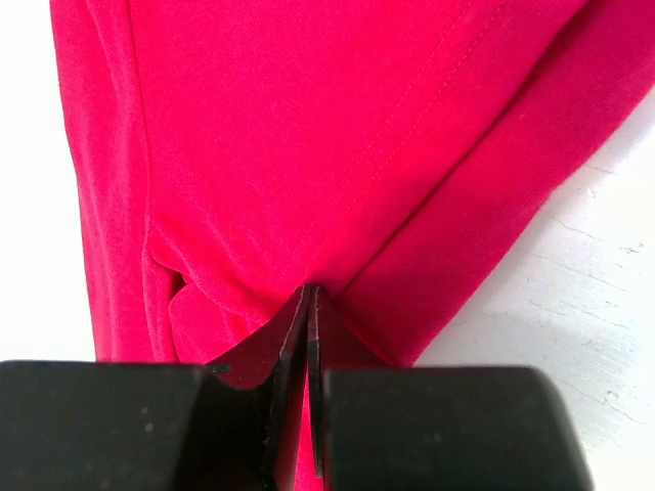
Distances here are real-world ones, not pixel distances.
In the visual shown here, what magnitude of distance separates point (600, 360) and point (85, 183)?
0.228 metres

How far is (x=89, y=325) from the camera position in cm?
29.3

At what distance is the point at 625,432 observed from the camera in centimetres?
10.2

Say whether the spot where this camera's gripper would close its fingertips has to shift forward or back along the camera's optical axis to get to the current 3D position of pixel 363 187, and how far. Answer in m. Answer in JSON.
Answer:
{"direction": "back", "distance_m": 0.026}

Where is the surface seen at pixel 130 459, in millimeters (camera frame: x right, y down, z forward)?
(-14, 15, 29)

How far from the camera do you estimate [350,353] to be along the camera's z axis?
85 millimetres

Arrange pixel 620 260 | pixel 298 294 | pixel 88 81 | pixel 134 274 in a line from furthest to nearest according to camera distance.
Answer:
pixel 134 274, pixel 88 81, pixel 298 294, pixel 620 260

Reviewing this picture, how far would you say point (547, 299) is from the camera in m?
0.103

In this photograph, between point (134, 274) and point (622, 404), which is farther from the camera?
point (134, 274)

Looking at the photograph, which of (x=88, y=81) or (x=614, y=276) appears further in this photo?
(x=88, y=81)

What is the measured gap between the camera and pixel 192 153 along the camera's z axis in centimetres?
16.2

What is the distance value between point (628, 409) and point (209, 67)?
6.54 inches

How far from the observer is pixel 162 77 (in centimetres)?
15.7

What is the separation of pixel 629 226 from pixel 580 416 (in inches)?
2.13

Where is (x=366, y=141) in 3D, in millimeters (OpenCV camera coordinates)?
(12, -33, 120)

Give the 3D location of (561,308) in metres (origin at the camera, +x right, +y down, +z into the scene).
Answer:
(0.060, 0.014, 0.101)

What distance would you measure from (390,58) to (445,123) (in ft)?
0.079

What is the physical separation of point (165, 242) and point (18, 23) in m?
0.151

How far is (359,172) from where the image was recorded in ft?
0.406

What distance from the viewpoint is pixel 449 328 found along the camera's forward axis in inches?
4.80

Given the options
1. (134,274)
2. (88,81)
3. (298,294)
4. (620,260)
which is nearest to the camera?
(620,260)

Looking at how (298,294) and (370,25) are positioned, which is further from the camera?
(298,294)

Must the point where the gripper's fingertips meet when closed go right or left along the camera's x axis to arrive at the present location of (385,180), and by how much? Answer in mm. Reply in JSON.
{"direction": "right", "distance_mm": 23}

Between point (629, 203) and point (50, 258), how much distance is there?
1.127 ft

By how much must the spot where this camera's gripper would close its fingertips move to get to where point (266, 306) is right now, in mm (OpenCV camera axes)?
(-18, 5, 10)

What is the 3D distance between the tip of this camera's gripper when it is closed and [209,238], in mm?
52

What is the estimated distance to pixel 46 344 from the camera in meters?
0.372
